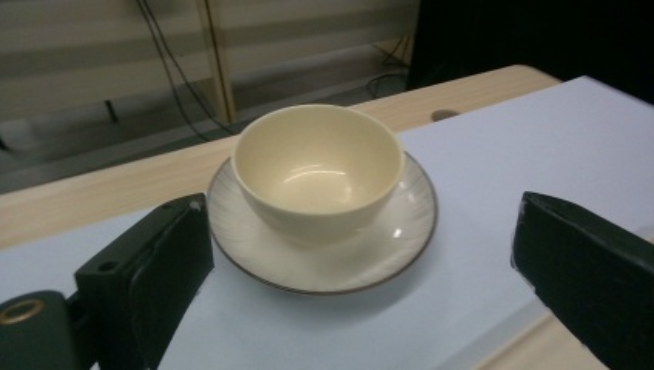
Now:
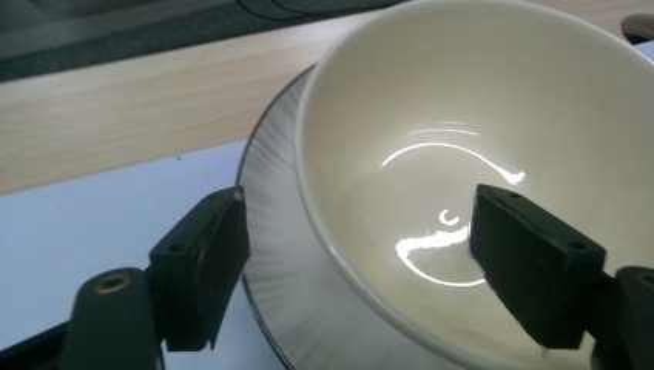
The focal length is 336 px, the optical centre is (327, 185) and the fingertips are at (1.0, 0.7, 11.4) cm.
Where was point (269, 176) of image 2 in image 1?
[224, 198]
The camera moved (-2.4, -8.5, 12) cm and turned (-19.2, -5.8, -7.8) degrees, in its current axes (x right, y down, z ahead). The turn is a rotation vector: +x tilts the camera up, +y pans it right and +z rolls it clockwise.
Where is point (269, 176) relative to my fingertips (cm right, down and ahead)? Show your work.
Match in image 1: (224, 198)
Lens distortion: small
Corrected for the turn = (224, 198) rotated by (19.2, 5.8, 7.8) degrees = (263, 71)
Shift in y = 71 − 176 = -105 px
Pixels from centre = 71 − 185 = -114 px
Depth = (focal length × move down − pixels from centre × move ahead) / shift = (336 × (-8.5) − (-114) × 12) / (-105) = (-2856 − (-1368)) / (-105) = -1488 / (-105) = 14.2 cm
Right of the camera = (x − centre x) × depth / focal length = (269 − 327) × 14.2 / 336 = -2.5 cm
Down from the camera = (y − centre y) × depth / focal length = (176 − 185) × 14.2 / 336 = -0.4 cm
From the fingertips = (right, down, depth) − fingertips = (-2.5, -0.4, 14.2) − (1.0, 0.7, 11.4) = (-3.5, -1.1, 2.8) cm
Between the fingers? no
